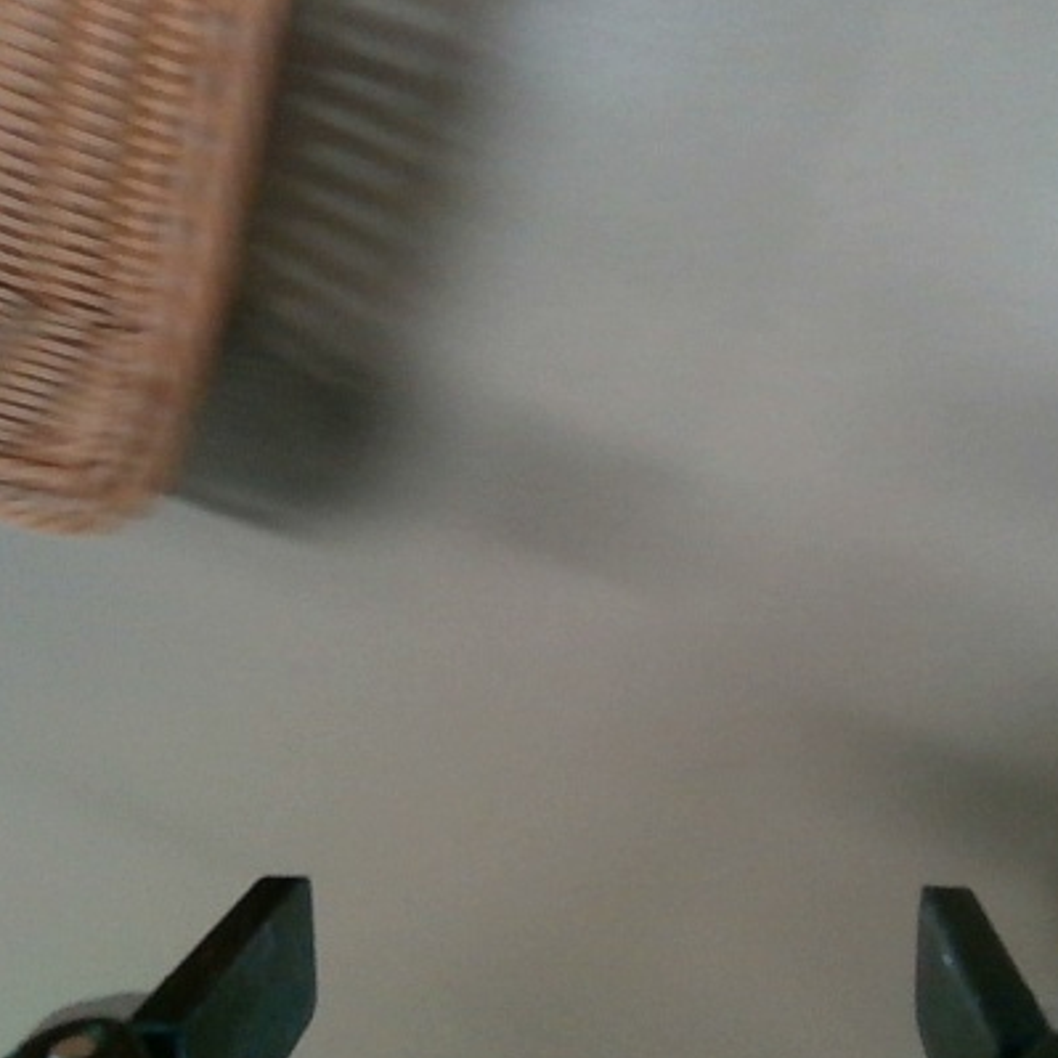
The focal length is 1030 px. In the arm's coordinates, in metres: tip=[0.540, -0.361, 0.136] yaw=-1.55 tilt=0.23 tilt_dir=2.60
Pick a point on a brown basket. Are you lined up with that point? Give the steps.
Brown basket: pixel (51, 70)
Spot straight below the gripper: (708, 626)
Offset right in the image ≈ -0.175 m
Offset up in the image ≈ 0.156 m
Image right, in the arm's axes = (cos(yaw), sin(yaw)) = (cos(-1.55), sin(-1.55)) = (0.021, -1.000)
Image up, in the arm's axes = (-sin(yaw), cos(yaw)) = (1.000, 0.021)
Move = offset right * image right + offset up * image up = -0.175 * (0.021, -1.000) + 0.156 * (1.000, 0.021) = (0.152, 0.178) m
New position = tip + move = (0.540, -0.361) + (0.152, 0.178) = (0.692, -0.183) m
Length of the move = sqrt(0.152^2 + 0.178^2) = 0.234 m
Lined up (within 0.02 m)? 0.234 >= 0.02, so no
